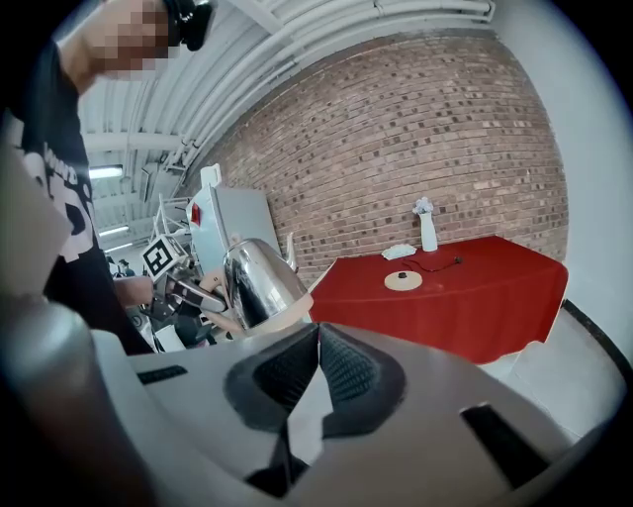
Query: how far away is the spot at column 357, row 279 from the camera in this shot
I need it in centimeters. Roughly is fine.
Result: Approximately 75cm.
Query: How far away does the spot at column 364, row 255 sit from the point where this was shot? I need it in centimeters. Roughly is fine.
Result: Around 112cm.
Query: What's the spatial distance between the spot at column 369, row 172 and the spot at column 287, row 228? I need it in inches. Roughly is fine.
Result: Straight line: 33in.
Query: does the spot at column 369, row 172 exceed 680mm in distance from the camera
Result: yes
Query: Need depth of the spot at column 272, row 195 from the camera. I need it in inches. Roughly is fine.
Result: Somewhere near 54in.
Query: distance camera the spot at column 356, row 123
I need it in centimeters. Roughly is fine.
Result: 89cm from the camera.
